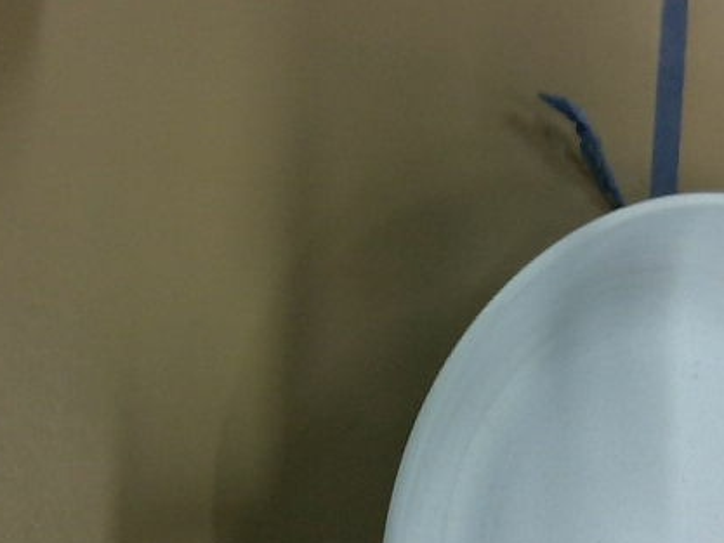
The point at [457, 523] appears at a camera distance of 21.3 centimeters.
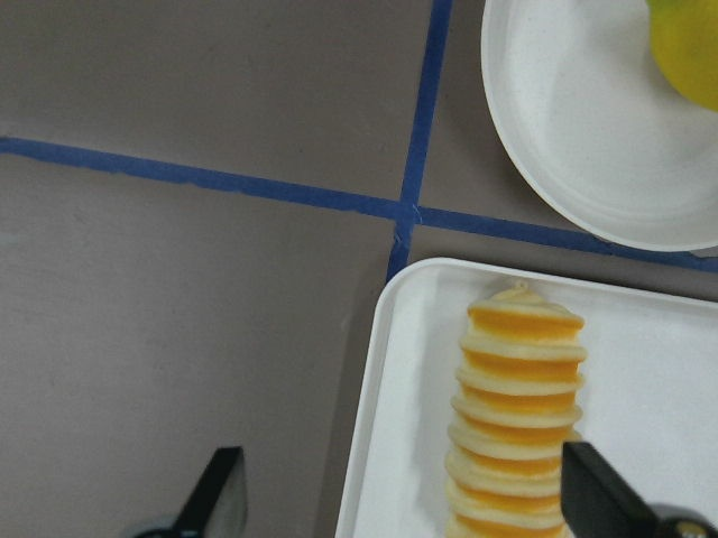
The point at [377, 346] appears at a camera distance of 27.7 centimeters.
